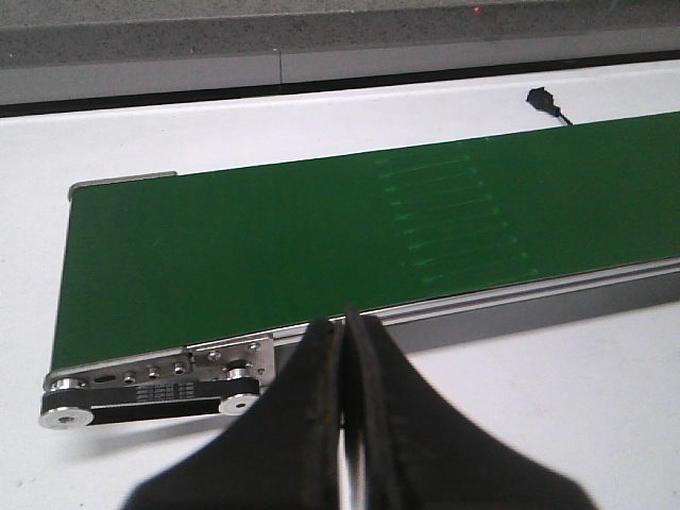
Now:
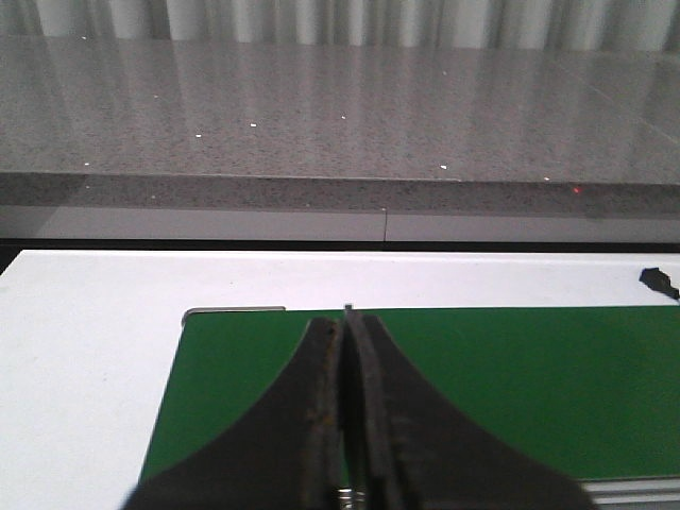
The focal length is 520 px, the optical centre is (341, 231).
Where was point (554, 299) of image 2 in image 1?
[447, 129]
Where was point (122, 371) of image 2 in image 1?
[21, 250]
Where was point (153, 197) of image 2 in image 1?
[11, 55]
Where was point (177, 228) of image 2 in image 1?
[49, 89]
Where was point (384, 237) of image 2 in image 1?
[279, 80]
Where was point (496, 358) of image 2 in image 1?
[385, 200]
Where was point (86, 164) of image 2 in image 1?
out of view
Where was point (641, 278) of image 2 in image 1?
[527, 99]
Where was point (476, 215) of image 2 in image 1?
[372, 48]
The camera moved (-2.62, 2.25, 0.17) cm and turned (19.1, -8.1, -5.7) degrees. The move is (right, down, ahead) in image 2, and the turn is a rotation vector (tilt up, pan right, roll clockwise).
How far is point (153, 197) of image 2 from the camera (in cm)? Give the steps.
In image 1: (11, 55)
Lens distortion: small
Without the rotation = (11, 55) rotated by (-19.1, 8.1, 5.7) degrees = (130, 216)
Parallax in x = 130 - 153 = -23 px
Pixels from centre = 130 - 341 = -211 px
Depth = (focal length · move right - pixels from centre · move ahead) / parallax = (520 · (-2.62) - (-211) · 0.17) / (-23) = (-1362.4 - (-35.87)) / (-23) = -1326.53 / (-23) = 57.7 cm
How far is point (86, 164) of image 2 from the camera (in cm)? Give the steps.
In image 1: out of view, so can't triangulate
Depth by eye ≈ 56.9 cm
